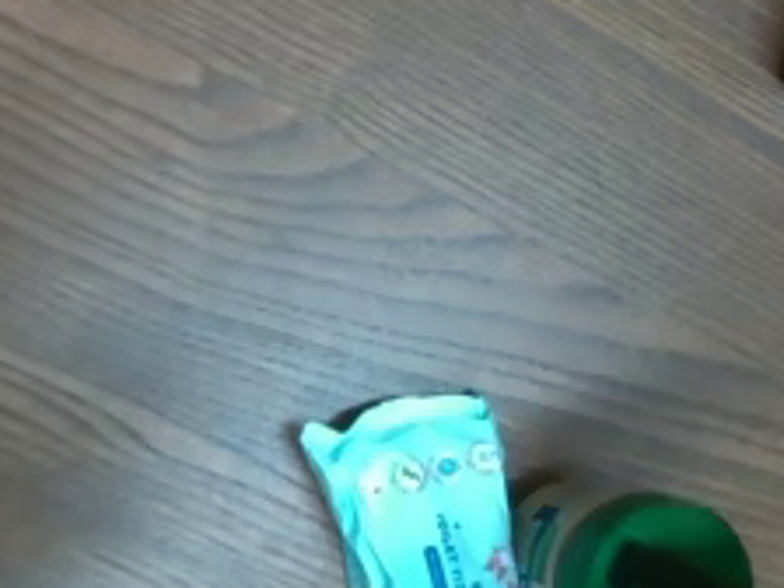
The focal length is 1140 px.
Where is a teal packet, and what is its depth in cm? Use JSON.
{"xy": [411, 467], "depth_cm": 42.3}
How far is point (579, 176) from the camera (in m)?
0.46
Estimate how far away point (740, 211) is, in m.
0.48
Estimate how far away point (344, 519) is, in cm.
42.0
